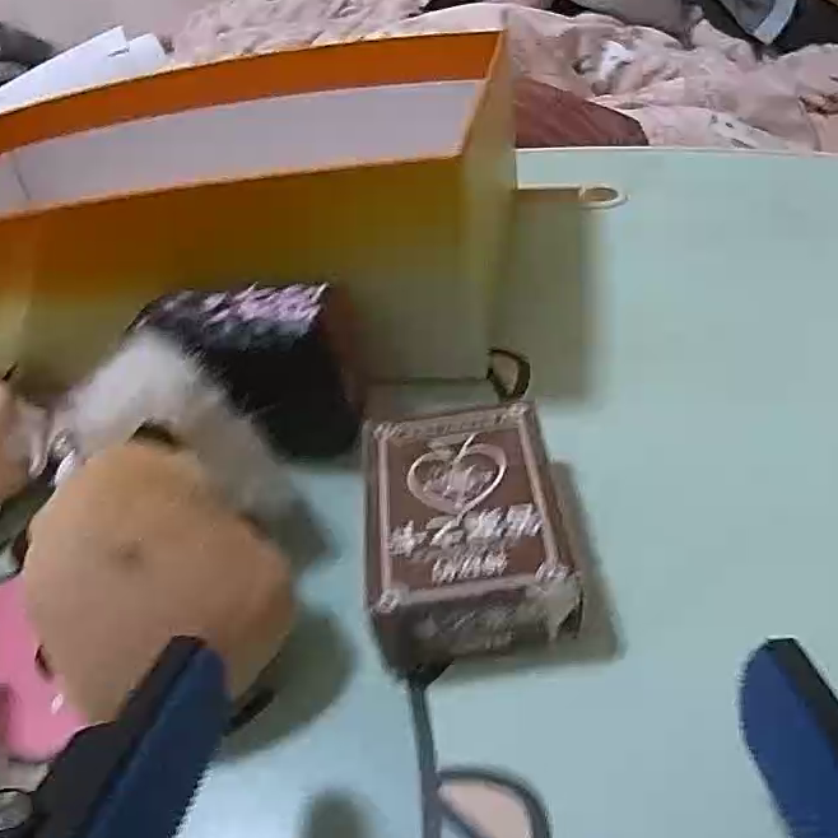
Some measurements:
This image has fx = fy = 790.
the brown card box physical width (mm): 38
the brown plush depth (mm): 125
